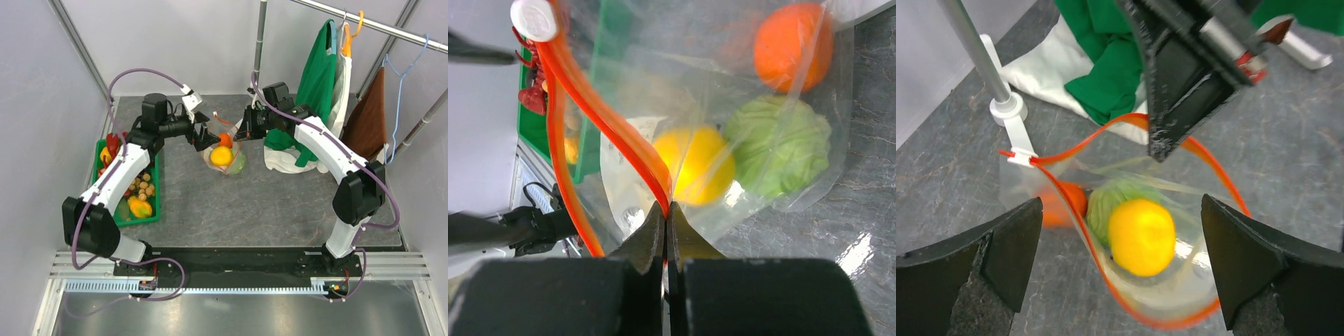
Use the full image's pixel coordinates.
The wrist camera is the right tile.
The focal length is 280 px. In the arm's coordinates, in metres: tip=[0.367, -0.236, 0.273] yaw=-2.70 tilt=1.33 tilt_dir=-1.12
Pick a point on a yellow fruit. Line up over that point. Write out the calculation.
Yellow fruit: at (1141, 236)
Spot straight below the gripper: (1124, 242)
Error right in the image ≈ 0.016 m
Error up in the image ≈ 0.005 m
Image right, in the arm's axes = (cos(yaw), sin(yaw)) = (cos(-2.70), sin(-2.70)) = (-0.904, -0.427)
Image up, in the arm's axes = (-sin(yaw), cos(yaw)) = (0.427, -0.904)
Move = error right × image right + error up × image up = 0.016 × (-0.904, -0.427) + 0.005 × (0.427, -0.904) = (-0.012, -0.011) m
New position = tip + move = (0.367, -0.236) + (-0.012, -0.011) = (0.355, -0.247) m
Length of the move = √((-0.012)² + (-0.011)²) = 0.016 m
Lined up to begin with (within 0.02 m)? 0.016 < 0.02, so yes
